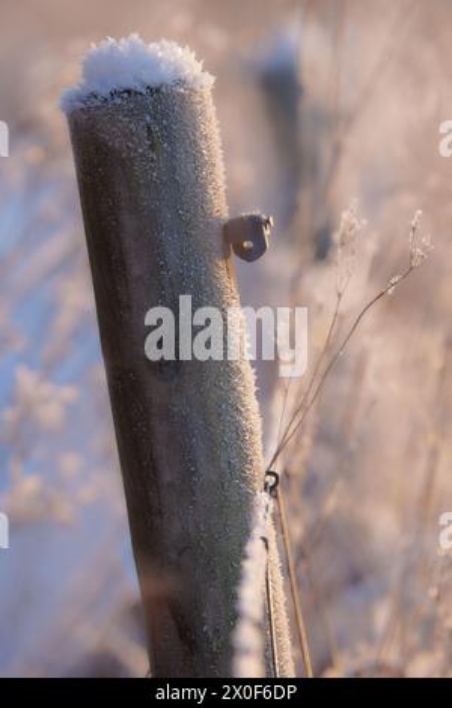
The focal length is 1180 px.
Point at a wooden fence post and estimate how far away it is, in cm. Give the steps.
Pixel: (174, 398)
Edges: (133, 86), (210, 674)
Span in pixels = sqrt((210 - 133)^2 + (674 - 86)^2) = 593 px
Actual span ≈ 39.5 cm
Depth = focal length * actual span / span in pixels = 1180 * 39.5 / 593 = 78.6 cm
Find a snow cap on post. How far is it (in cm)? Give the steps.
Pixel: (133, 71)
Edges: (62, 95), (201, 62)
Span in pixels = sqrt((201 - 62)^2 + (95 - 62)^2) = 143 px
Actual span ≈ 9.4 cm
Depth = focal length * actual span / span in pixels = 1180 * 9.4 / 143 = 77.6 cm
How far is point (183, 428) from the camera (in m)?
0.786
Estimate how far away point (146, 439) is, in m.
0.790
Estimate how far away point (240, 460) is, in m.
0.813
